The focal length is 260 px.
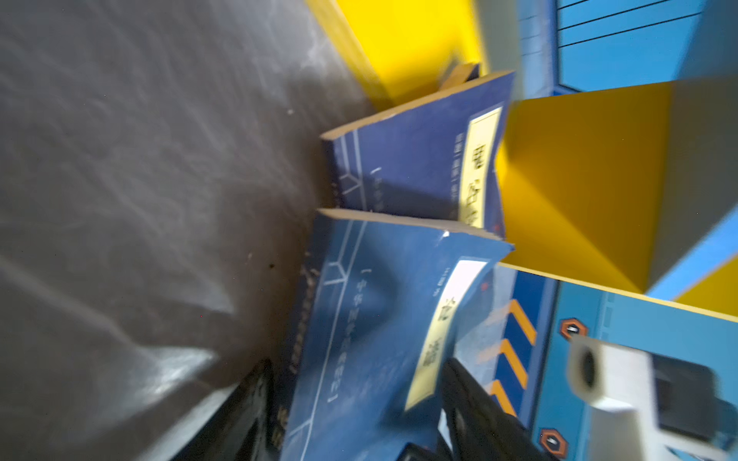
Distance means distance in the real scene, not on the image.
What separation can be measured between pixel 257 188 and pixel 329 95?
48 millimetres

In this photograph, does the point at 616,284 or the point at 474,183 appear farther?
the point at 616,284

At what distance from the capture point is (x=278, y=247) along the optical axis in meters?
0.102

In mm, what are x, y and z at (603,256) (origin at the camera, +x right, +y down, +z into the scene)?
(211, 25, 223)

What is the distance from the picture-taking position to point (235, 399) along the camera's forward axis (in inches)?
2.86

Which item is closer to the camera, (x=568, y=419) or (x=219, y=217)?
(x=219, y=217)

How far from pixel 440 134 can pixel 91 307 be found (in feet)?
0.431

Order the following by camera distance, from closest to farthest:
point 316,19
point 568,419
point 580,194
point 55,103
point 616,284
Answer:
point 55,103 < point 316,19 < point 616,284 < point 580,194 < point 568,419

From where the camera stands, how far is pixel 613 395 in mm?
125

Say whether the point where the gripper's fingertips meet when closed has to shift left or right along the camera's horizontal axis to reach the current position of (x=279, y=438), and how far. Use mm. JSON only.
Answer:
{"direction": "left", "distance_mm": 25}

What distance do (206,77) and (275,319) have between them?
8.3 cm

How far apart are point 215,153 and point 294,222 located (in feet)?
0.120

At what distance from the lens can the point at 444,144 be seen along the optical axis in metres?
0.123

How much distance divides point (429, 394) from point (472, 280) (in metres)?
0.075

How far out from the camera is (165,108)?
0.070 meters

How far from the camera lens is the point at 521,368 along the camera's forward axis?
537 mm

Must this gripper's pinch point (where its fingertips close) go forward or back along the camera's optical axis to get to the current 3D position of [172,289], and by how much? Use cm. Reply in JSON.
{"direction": "back", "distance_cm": 1.7}

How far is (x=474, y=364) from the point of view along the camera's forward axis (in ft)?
1.232

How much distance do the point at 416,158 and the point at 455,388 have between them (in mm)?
82

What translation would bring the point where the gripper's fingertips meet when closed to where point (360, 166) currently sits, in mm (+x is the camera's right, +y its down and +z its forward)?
(1, -71, 0)

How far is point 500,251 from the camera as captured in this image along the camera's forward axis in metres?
0.162

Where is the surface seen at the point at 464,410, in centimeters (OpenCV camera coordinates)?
(3.1, 5.1, 7.7)

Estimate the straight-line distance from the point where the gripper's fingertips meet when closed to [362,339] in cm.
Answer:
1.2

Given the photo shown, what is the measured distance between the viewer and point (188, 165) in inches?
2.97

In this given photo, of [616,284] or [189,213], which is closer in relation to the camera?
[189,213]

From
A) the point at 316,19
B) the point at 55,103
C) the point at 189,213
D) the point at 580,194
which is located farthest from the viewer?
the point at 580,194

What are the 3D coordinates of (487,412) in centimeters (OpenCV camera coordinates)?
(3.4, 4.6, 6.9)
